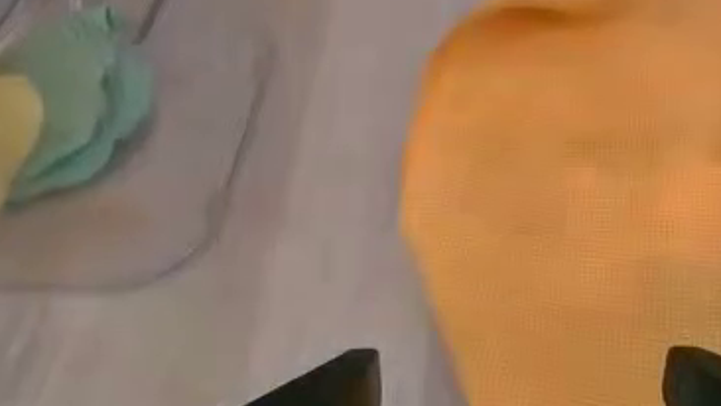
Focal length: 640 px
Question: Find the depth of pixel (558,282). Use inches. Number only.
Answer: 6.9

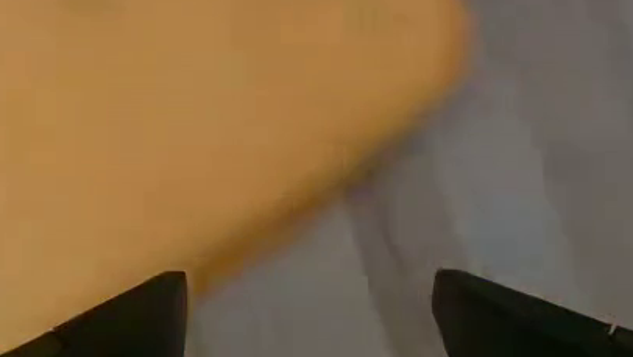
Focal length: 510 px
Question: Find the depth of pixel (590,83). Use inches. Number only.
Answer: 5.4

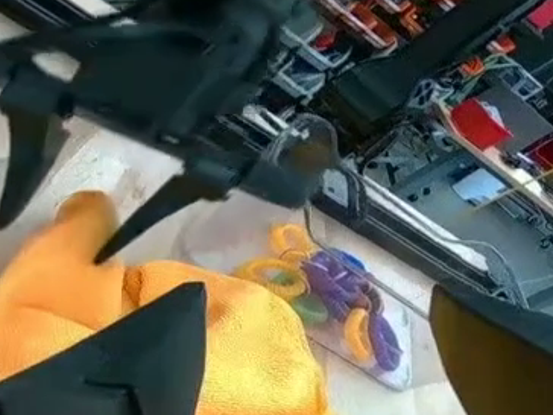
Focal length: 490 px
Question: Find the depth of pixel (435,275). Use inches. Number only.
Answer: 24.9

